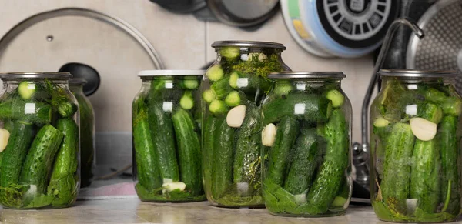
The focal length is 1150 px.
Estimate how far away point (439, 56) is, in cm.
172.7
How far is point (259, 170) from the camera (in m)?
1.369
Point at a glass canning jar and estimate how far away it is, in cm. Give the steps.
Pixel: (236, 119)
Opposite edges: (227, 205), (244, 41)
Apparent span = sqrt((244 - 227)^2 + (205 - 41)^2) = 165 px
True span: about 19.8 cm
Depth = focal length * true span / apparent span = 1150 * 19.8 / 165 = 138.0 cm
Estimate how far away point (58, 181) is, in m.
1.382
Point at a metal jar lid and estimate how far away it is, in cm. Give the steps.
Pixel: (307, 75)
Opposite edges: (268, 75), (346, 75)
Apparent span = 346 - 268 = 78 px
True span: about 8.8 cm
Depth = focal length * true span / apparent span = 1150 * 8.8 / 78 = 129.7 cm
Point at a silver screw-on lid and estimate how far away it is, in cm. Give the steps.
Pixel: (417, 73)
Opposite edges: (377, 72), (456, 74)
Apparent span = sqrt((456 - 377)^2 + (74 - 72)^2) = 79 px
True span: about 8.7 cm
Depth = focal length * true span / apparent span = 1150 * 8.7 / 79 = 126.6 cm
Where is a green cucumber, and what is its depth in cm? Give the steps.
Pixel: (331, 164)
Opposite edges: (319, 213), (342, 111)
Apparent span = sqrt((342 - 319)^2 + (213 - 111)^2) = 105 px
True span: about 11.8 cm
Depth = focal length * true span / apparent span = 1150 * 11.8 / 105 = 129.2 cm
